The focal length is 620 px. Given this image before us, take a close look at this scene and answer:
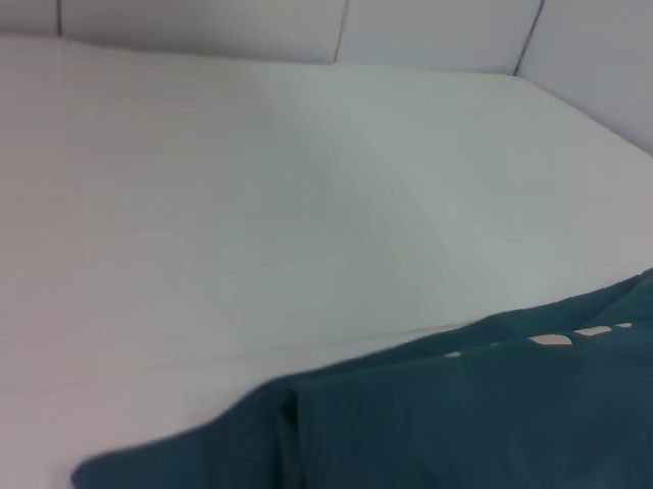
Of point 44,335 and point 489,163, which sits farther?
point 489,163

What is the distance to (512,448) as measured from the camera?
0.335m

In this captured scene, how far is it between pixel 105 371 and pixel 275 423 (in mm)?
109

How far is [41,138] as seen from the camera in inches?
22.89

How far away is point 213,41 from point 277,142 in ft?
0.907

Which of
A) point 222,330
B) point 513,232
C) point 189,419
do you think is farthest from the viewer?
point 513,232

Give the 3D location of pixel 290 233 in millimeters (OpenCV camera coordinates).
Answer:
(-26, -13, 538)

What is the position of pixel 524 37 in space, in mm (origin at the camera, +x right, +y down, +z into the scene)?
(371, -385, 1137)

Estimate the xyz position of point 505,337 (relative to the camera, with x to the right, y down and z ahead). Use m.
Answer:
(0.141, 0.068, 0.475)

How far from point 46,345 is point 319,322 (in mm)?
179

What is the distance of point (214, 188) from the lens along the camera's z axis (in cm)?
57.5

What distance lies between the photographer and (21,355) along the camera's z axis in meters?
0.362

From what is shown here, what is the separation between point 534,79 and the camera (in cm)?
114.4

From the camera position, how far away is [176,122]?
677mm

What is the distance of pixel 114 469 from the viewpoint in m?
0.306

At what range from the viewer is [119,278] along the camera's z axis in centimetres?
43.8

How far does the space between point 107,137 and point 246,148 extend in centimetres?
13.8

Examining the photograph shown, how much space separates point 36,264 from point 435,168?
458 mm

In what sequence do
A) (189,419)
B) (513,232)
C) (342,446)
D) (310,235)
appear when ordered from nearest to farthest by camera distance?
1. (342,446)
2. (189,419)
3. (310,235)
4. (513,232)

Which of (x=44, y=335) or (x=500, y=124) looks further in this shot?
(x=500, y=124)

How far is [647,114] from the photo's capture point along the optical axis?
3.177 feet

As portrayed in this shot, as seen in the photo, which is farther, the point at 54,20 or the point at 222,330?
the point at 54,20

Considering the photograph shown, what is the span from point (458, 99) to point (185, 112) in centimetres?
46.4
